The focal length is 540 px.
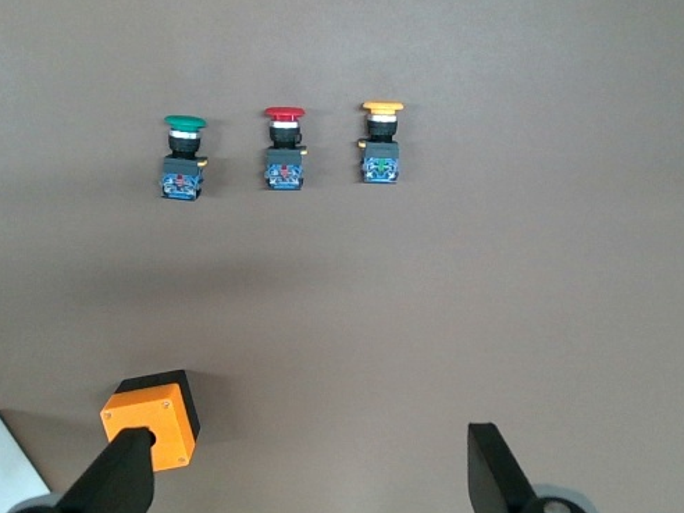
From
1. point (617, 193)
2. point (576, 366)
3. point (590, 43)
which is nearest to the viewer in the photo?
point (590, 43)

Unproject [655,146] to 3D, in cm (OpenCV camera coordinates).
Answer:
(32.8, -11.5, 55.4)

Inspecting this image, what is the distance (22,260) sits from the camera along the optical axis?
550 millimetres

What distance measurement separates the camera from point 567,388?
0.625 metres

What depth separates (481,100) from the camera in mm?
532

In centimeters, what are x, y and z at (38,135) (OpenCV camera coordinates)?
(-29.6, -11.8, 51.8)

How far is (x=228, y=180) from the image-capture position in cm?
54.0

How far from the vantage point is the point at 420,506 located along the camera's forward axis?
658 millimetres

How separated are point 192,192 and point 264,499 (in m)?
0.375

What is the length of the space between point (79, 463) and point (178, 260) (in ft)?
0.881

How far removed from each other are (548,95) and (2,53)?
20.84 inches

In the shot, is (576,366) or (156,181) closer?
(156,181)

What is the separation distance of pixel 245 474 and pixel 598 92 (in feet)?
1.868

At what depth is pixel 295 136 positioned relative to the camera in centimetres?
50.9

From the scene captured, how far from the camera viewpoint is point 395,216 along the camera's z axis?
22.01 inches

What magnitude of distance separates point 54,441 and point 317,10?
0.541m

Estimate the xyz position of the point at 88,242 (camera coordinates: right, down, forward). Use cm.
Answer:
(-25.9, -1.4, 54.9)

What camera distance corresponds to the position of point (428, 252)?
0.571 meters

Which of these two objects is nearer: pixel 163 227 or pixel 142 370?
pixel 163 227

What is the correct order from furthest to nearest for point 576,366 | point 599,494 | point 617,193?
point 599,494 > point 576,366 > point 617,193

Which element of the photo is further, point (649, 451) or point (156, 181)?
point (649, 451)

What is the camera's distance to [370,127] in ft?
1.678

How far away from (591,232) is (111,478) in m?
0.559
